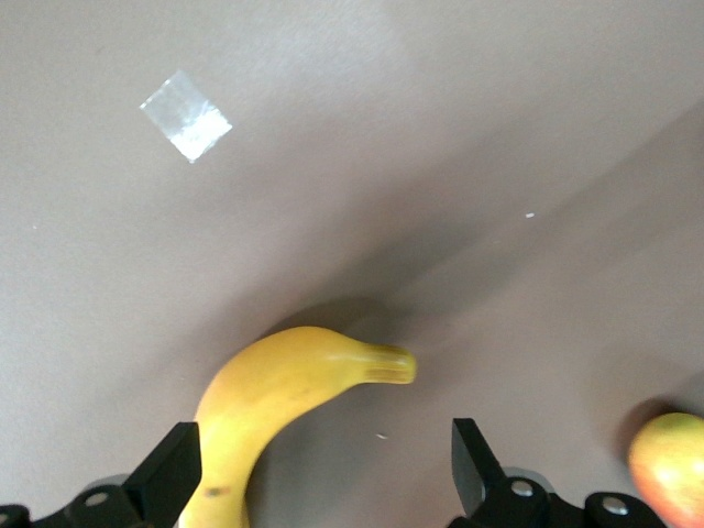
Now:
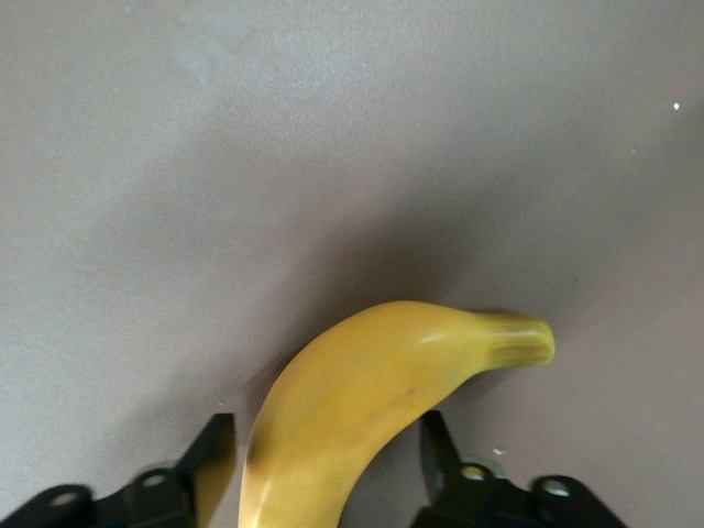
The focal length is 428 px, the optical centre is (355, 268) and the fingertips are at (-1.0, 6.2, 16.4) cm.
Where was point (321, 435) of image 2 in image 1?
[242, 413]
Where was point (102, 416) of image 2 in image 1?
[96, 376]
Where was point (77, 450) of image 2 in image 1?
[75, 397]
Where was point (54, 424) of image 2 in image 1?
[60, 377]
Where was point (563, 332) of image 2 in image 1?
[435, 360]
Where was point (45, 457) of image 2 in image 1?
[51, 399]
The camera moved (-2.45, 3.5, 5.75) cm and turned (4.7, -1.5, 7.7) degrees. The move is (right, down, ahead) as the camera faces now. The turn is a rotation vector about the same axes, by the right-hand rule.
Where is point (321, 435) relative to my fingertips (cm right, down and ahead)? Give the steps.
In image 1: (242, 413)
Lens distortion: small
Without the rotation = (242, 413) rotated by (-4.7, 1.5, -7.7) degrees = (274, 466)
Disparity in x = 274 − 321 = -47 px
Pixels from centre = 274 − 355 = -81 px
Depth = (focal length × move right − pixels from centre × move ahead) / disparity = (428 × (-2.45) − (-81) × 5.75) / (-47) = (-1048.6 − (-465.75)) / (-47) = -582.85 / (-47) = 12.4 cm
Right of the camera = (x − centre x) × depth / focal length = (321 − 355) × 12.4 / 428 = -1.0 cm
Down from the camera = (y − centre y) × depth / focal length = (435 − 268) × 12.4 / 428 = 4.8 cm
Offset = (right, down, depth) − fingertips = (-1.0, 4.8, 12.4) − (-1.0, 6.2, 16.4) = (0.0, -1.4, -4.0) cm
Between the fingers? maybe
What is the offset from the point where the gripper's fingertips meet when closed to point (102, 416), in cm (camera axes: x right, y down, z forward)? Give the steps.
In image 1: (96, 376)
Lens distortion: small
Without the rotation = (96, 376) rotated by (-4.7, 1.5, -7.7) degrees = (123, 446)
Disparity in y = 446 − 416 = 30 px
Pixels from centre = 446 − 268 = 178 px
Depth = (focal length × move down − pixels from centre × move ahead) / disparity = (428 × 3.5 − 178 × 5.75) / 30 = (1498 − 1023.5) / 30 = 474.5 / 30 = 15.8 cm
Right of the camera ≈ -9.5 cm
Down from the camera ≈ 5.5 cm
Offset = (right, down, depth) − fingertips = (-9.5, 5.5, 15.8) − (-1.0, 6.2, 16.4) = (-8.5, -0.7, -0.6) cm
Between the fingers? no
